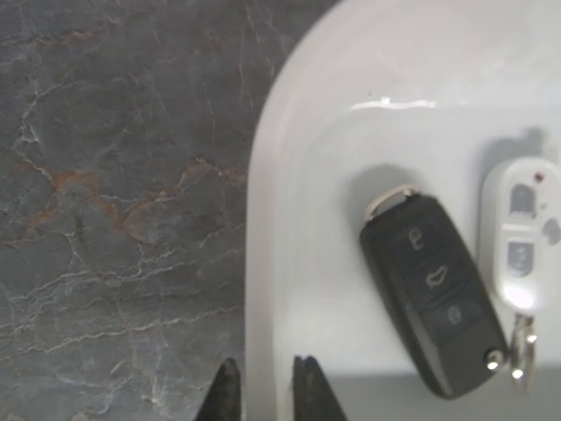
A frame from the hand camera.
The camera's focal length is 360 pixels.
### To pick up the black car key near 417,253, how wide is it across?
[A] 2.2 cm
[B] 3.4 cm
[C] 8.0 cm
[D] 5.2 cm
[B] 3.4 cm

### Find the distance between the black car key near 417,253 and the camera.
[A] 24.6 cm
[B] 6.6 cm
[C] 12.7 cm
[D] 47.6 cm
[C] 12.7 cm

